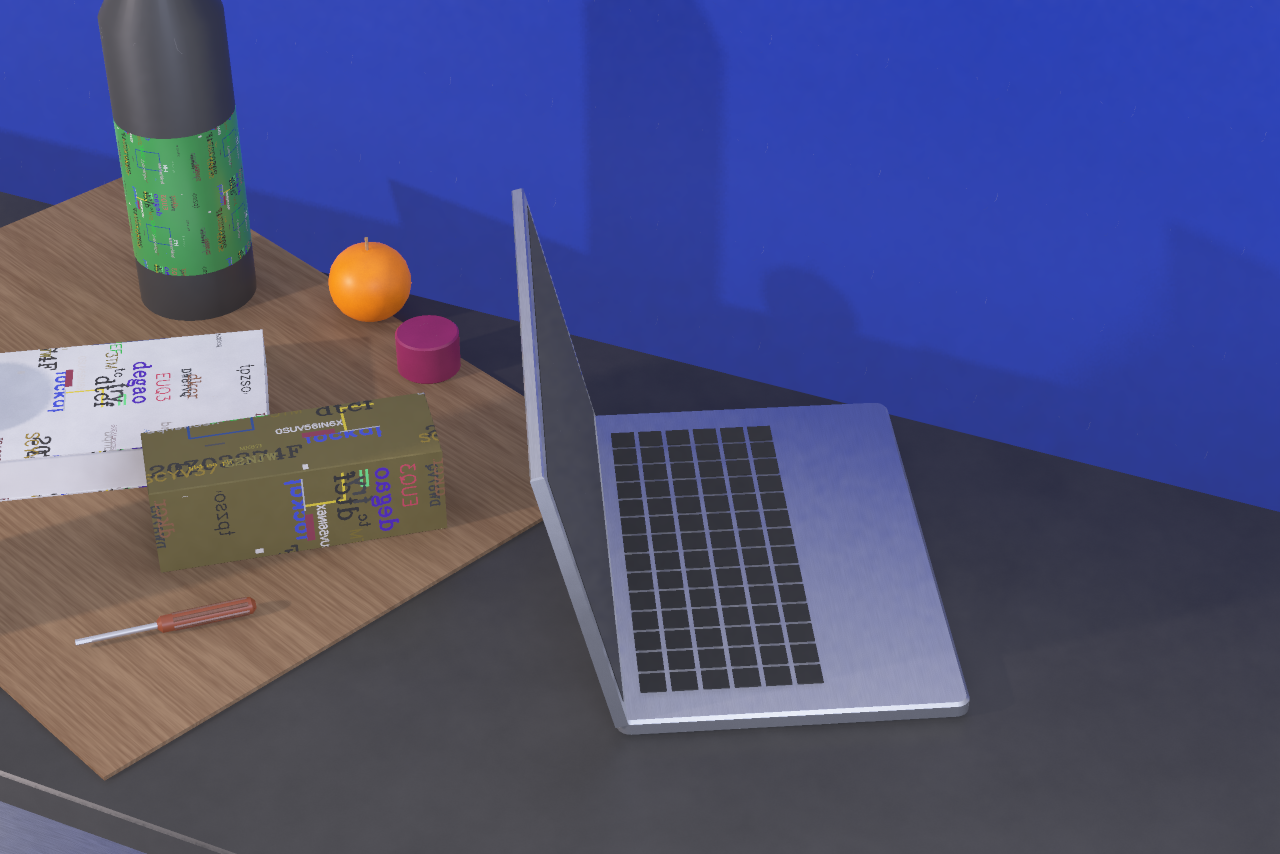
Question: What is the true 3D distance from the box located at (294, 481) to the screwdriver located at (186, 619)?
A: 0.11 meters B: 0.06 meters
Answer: A

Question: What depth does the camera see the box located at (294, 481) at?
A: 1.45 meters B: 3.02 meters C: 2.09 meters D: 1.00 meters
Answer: A

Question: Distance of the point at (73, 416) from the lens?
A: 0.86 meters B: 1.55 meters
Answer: B

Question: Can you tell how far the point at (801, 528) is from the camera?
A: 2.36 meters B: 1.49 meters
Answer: B

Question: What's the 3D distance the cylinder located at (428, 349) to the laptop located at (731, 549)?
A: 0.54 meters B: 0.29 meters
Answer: B

